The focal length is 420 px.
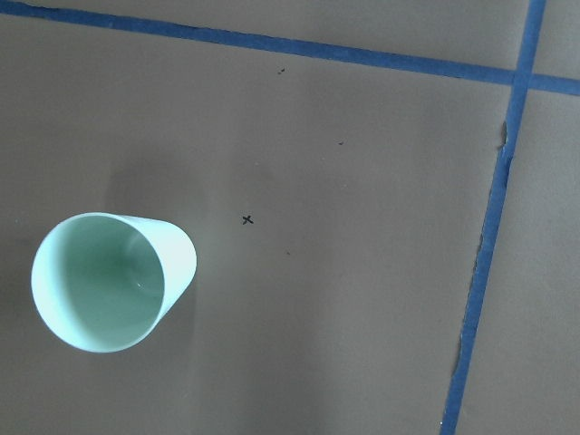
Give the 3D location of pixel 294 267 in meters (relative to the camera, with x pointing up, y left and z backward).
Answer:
(-0.037, -0.003, -0.298)

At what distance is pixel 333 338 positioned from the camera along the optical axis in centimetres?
29.8

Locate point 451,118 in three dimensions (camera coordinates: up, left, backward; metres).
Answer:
(0.066, -0.108, -0.281)

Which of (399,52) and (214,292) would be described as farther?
(214,292)

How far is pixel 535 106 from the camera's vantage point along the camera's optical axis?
0.903ft

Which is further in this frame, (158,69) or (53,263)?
(158,69)

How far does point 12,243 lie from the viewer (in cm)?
31.8

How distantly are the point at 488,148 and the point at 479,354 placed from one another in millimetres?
141

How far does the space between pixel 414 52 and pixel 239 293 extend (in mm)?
206

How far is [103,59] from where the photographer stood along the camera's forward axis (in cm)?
30.2

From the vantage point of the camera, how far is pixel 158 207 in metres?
0.30

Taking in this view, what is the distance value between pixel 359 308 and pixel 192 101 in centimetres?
18.8

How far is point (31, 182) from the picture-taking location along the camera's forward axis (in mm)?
313

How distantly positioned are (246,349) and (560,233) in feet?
0.76

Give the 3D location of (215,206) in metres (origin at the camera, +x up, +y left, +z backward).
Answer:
(0.007, 0.054, -0.300)

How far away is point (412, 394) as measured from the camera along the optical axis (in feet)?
0.97

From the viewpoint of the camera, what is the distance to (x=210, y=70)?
295mm

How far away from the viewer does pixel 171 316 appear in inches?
12.15

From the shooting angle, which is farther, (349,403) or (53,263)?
(349,403)

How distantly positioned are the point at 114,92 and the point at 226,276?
0.16 meters

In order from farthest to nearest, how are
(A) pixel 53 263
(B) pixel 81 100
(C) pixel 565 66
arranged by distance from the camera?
1. (B) pixel 81 100
2. (C) pixel 565 66
3. (A) pixel 53 263

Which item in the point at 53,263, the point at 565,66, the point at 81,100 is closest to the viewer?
the point at 53,263

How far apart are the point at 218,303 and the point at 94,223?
0.11 m
